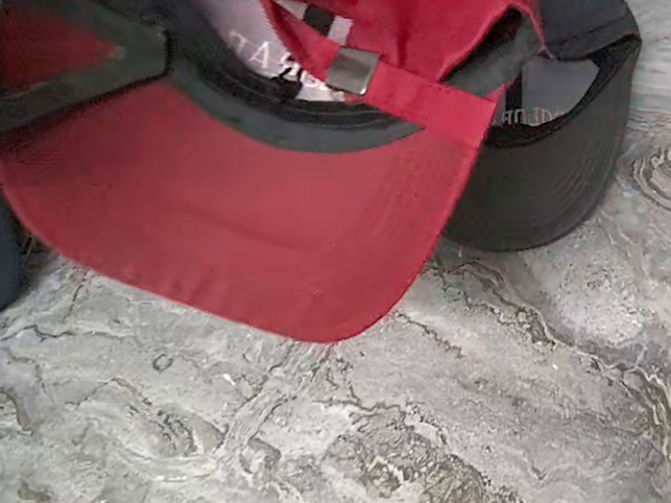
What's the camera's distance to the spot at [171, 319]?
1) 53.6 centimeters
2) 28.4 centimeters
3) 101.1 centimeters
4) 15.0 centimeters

1

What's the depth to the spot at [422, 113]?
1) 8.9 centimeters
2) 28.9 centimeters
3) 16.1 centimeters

2

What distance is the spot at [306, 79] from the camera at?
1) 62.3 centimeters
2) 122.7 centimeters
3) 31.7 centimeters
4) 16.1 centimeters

3

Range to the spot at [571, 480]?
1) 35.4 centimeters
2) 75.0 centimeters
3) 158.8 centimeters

1

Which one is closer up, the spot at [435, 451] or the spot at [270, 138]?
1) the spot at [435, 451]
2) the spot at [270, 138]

2

